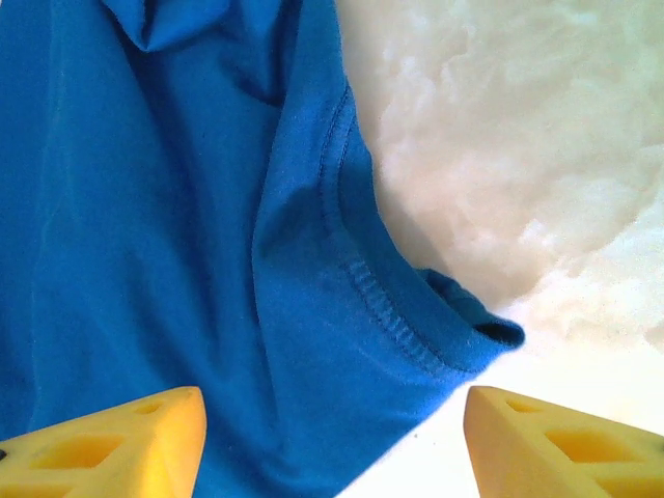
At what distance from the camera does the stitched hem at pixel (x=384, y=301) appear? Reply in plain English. 0.150 metres, roughly.
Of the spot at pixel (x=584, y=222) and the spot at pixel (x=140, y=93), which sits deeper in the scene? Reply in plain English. The spot at pixel (x=140, y=93).
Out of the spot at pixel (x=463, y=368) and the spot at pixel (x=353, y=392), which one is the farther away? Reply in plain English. The spot at pixel (x=353, y=392) is further.
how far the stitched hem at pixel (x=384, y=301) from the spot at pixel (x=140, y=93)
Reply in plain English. I get 0.163 metres.
